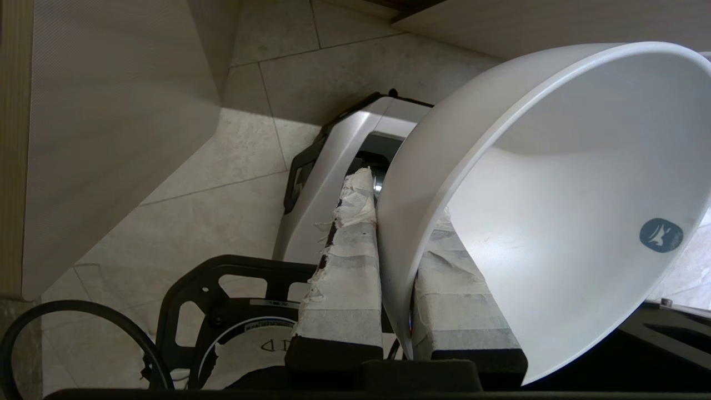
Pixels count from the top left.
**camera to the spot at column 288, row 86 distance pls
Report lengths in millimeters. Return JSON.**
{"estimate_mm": 1067}

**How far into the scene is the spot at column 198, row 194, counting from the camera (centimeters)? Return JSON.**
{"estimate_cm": 112.9}

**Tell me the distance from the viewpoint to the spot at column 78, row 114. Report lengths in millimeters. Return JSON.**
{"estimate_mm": 279}

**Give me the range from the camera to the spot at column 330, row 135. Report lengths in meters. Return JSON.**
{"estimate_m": 0.911}

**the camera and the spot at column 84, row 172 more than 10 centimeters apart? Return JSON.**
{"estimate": true}

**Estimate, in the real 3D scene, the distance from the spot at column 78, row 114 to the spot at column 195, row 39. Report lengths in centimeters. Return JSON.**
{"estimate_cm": 35.8}

